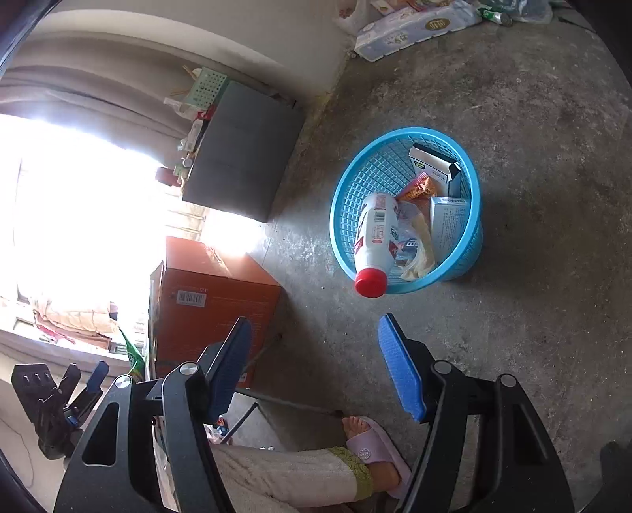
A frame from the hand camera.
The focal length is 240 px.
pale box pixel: (448, 221)
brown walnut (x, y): not in view
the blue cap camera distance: no blue cap visible
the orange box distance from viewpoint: 37.1 cm
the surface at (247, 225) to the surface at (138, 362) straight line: 99.0 cm
